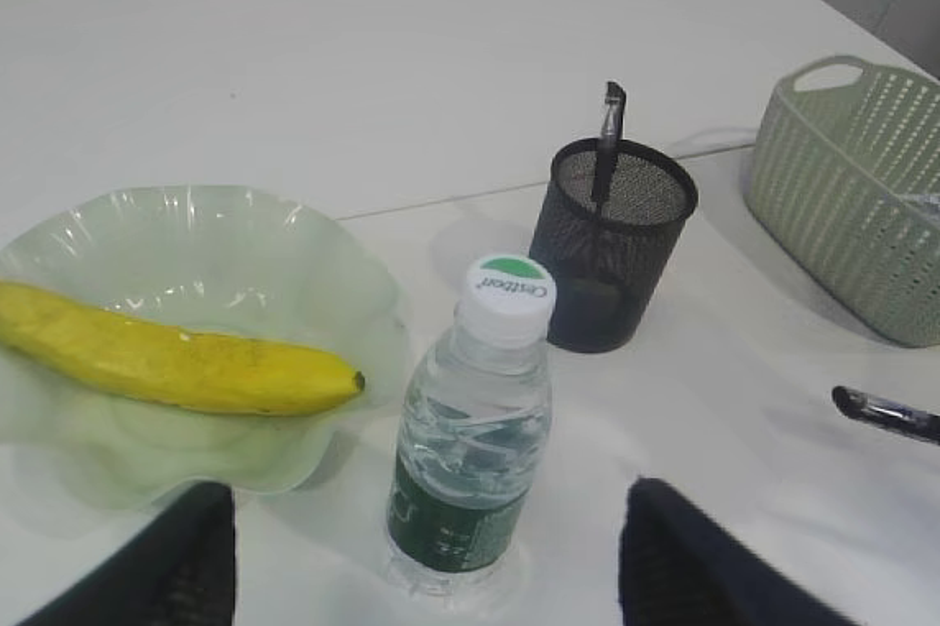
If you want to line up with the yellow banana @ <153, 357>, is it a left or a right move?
Left
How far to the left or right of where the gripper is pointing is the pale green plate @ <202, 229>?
Left by 13.3 centimeters
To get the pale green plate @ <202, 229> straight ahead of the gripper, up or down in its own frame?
Down
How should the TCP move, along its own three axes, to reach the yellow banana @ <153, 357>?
Left by 13.9 centimeters, down by 9.2 centimeters and forward by 28.0 centimeters
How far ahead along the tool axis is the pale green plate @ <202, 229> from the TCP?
37.3 centimeters
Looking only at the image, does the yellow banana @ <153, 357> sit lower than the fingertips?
No
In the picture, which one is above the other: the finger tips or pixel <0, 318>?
Pixel <0, 318>
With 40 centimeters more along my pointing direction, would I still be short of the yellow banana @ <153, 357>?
No
